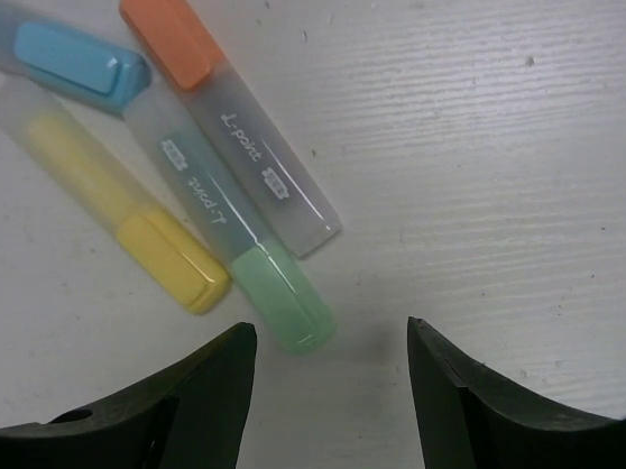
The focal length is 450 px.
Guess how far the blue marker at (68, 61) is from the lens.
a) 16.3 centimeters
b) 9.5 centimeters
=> a) 16.3 centimeters
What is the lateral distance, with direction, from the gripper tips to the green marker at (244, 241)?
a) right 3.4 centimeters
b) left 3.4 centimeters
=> b) left 3.4 centimeters
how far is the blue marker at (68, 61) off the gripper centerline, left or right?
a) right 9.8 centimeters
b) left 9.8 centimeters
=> b) left 9.8 centimeters
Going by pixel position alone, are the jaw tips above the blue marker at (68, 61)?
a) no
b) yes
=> a) no
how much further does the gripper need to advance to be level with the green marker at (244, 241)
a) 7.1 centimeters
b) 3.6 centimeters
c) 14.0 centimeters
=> b) 3.6 centimeters
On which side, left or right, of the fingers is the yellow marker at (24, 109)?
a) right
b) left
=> b) left
